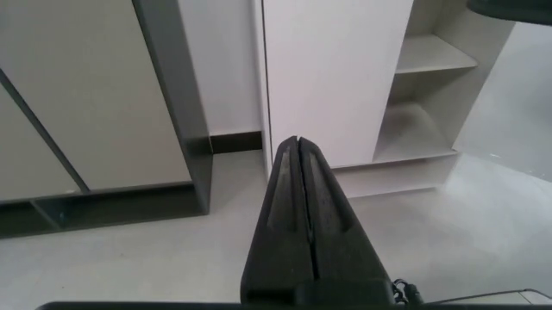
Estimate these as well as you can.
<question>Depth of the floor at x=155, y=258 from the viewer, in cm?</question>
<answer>64.3 cm</answer>
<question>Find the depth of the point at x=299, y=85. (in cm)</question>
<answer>50.8 cm</answer>
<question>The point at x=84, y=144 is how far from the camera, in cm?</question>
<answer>53.6 cm</answer>
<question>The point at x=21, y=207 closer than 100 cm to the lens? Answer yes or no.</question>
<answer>Yes</answer>
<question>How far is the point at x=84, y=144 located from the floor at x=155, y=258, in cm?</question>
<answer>29.4 cm</answer>
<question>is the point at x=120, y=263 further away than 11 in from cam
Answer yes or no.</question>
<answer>Yes</answer>
